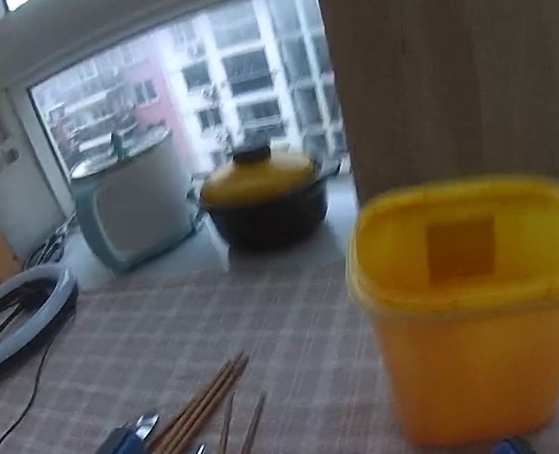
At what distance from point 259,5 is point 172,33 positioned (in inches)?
6.11

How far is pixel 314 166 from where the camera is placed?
1.755 feet

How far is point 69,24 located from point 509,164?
0.697m

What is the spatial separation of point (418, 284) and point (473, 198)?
0.073m

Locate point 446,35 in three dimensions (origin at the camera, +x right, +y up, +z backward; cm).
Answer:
(19.1, 23.8, -45.9)

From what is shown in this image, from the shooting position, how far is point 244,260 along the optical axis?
53.3 centimetres

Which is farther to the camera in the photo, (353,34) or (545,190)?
(353,34)

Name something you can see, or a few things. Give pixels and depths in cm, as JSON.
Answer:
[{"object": "yellow tub", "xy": [480, 312], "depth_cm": 17.4}]

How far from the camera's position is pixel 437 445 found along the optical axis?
251 mm

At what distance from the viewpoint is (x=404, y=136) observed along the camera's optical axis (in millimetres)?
526

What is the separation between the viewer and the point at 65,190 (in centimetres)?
85.1

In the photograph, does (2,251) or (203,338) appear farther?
(2,251)

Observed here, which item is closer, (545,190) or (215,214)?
(545,190)

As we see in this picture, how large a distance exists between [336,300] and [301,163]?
0.186m

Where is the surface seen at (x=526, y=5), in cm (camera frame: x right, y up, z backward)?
(28.0, 28.1, -41.1)

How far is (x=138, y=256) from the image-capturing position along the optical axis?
598mm

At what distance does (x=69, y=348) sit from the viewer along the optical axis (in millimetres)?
476

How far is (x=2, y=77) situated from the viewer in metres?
0.683
